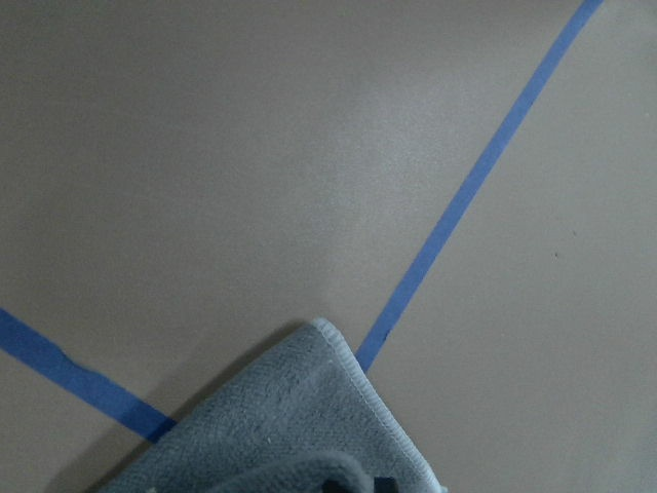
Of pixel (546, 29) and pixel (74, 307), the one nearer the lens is pixel (74, 307).
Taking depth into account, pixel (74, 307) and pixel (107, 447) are 51 mm apart.
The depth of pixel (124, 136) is 173 mm.
